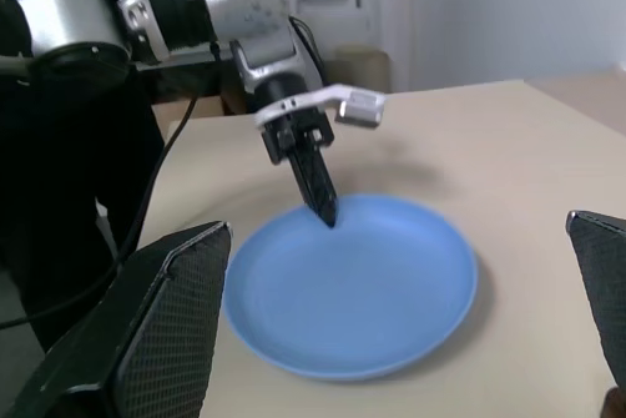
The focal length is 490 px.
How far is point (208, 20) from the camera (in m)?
0.40
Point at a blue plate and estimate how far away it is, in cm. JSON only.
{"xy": [352, 301], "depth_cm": 37.2}
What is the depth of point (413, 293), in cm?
37.2
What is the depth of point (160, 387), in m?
0.07
